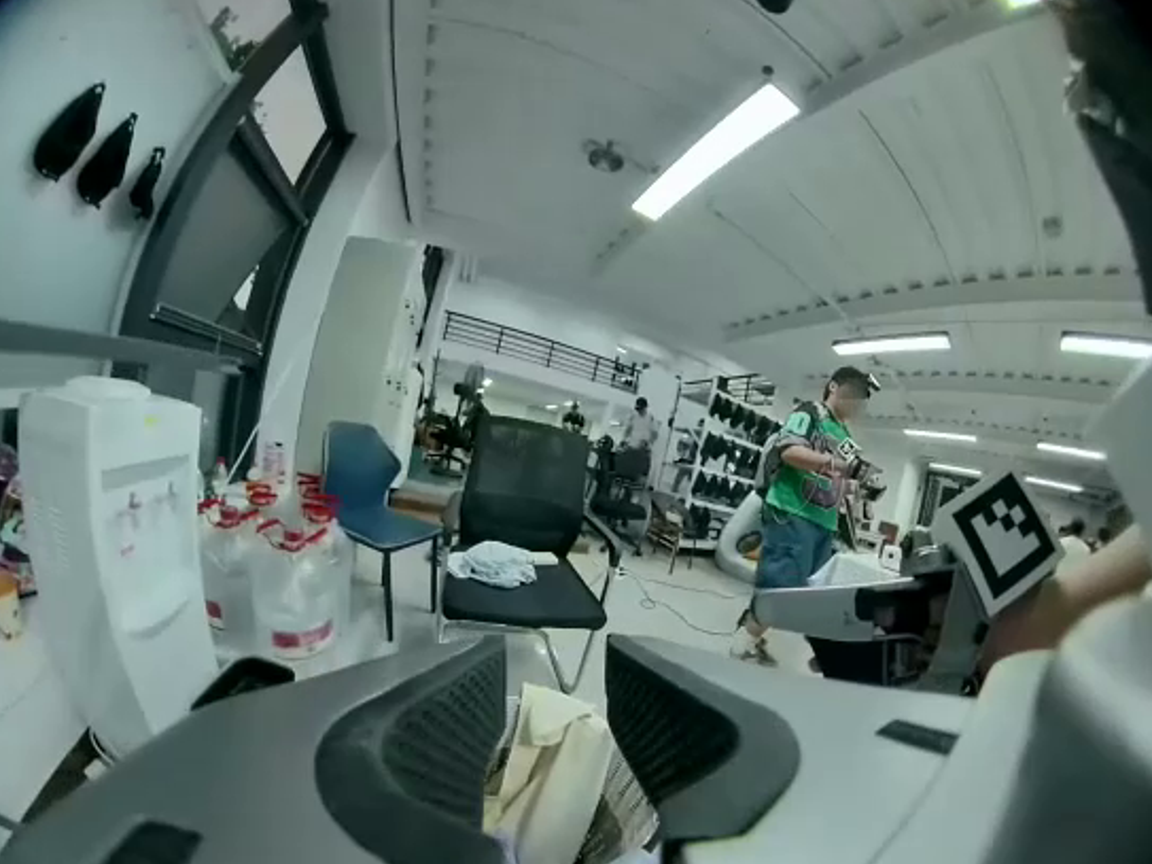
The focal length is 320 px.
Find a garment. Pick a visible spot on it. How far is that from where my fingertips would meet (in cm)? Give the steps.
Where the fingertips would meet: pixel (580, 625), depth: about 11.0 cm
Garment: pixel (493, 561), depth: about 95.6 cm
Ahead = object depth - fingertip depth = 95.6 - 11.0 = 84.6 cm
Right of the fingertips: about -20.6 cm
Down from the fingertips: about 20.2 cm
Distance = sqrt(ahead^2 + right^2 + down^2) = sqrt(84.6^2 + (-20.6)^2 + 20.2^2) = 89.4 cm
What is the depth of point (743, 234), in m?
1.99
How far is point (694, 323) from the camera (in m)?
3.78
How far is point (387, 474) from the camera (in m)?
1.46
